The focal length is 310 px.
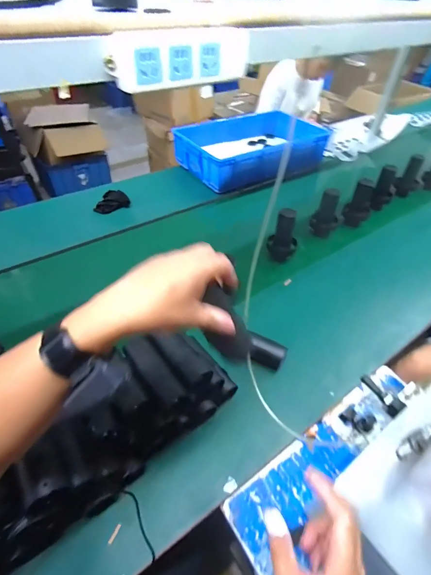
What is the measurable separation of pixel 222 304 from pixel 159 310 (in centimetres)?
10.3

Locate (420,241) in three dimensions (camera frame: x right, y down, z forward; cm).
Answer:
(75.8, -17.1, 113.0)

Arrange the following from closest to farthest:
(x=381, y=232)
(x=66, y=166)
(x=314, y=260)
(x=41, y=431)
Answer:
(x=41, y=431)
(x=314, y=260)
(x=381, y=232)
(x=66, y=166)

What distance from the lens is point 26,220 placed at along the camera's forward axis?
1.116m

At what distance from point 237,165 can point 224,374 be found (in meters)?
0.905

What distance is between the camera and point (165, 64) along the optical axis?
358 millimetres

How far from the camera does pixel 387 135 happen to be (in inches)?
77.36

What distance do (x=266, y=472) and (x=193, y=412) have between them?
0.597 ft

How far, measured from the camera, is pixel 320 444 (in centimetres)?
62.3

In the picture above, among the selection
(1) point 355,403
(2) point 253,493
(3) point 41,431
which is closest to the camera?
(3) point 41,431

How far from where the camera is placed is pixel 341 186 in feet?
5.393

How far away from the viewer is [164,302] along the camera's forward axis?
1.014 feet

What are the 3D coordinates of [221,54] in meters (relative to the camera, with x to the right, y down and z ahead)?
(0.008, -0.297, 0.399)

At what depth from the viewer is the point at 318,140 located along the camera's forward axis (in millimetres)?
1407

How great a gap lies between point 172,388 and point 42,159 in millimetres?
2572

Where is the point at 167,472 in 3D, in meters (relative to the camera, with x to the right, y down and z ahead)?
(-0.094, 0.362, 0.592)

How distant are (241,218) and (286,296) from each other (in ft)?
1.245

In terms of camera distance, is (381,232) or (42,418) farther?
(381,232)

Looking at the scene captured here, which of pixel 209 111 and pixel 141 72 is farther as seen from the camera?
pixel 209 111

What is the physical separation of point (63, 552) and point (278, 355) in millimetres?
523

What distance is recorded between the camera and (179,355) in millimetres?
589

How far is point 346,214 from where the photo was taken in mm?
1174

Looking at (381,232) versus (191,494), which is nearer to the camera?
(191,494)
